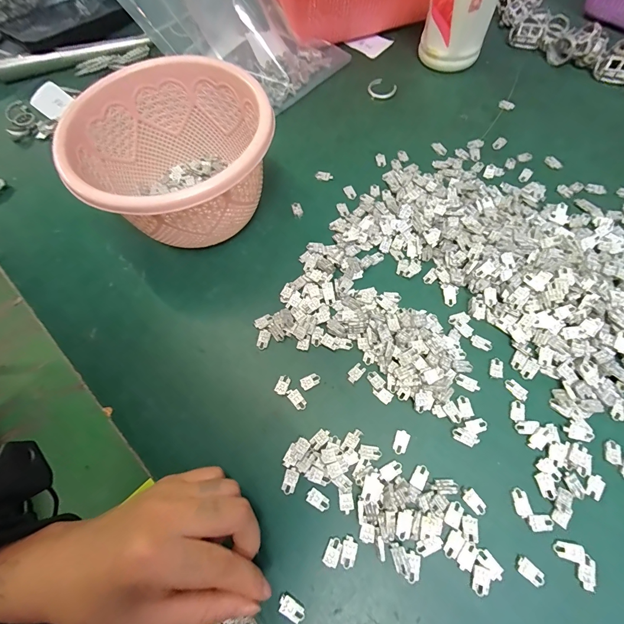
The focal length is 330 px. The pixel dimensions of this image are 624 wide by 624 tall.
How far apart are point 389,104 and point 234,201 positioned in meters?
0.235

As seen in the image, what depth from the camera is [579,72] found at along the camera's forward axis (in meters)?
0.366

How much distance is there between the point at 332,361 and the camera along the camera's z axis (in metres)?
0.246

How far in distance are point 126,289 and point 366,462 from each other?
0.231m

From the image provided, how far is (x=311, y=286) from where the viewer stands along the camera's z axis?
270mm

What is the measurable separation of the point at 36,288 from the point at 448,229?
0.354 meters

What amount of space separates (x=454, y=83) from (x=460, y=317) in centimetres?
28.7

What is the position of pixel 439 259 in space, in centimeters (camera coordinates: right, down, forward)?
(10.5, -4.3, 27.4)

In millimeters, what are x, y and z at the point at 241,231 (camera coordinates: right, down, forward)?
(-63, -71, 299)

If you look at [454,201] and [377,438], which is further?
[454,201]

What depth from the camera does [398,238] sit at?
0.927ft

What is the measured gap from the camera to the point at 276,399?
0.239 meters

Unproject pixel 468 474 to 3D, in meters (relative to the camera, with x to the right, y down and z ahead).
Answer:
(0.099, 0.103, 0.212)

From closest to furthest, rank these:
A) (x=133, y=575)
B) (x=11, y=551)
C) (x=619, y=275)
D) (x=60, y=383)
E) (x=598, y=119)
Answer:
1. (x=133, y=575)
2. (x=11, y=551)
3. (x=619, y=275)
4. (x=598, y=119)
5. (x=60, y=383)

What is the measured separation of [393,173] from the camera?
31.7cm

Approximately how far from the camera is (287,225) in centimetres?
30.1

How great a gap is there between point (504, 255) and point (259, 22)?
1.186 ft

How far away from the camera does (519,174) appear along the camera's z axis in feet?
1.019

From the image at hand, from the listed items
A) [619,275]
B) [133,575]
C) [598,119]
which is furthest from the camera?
[598,119]

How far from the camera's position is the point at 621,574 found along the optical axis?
18.8cm

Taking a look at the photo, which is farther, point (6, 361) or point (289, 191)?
point (6, 361)

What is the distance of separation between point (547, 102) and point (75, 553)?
52.9 centimetres
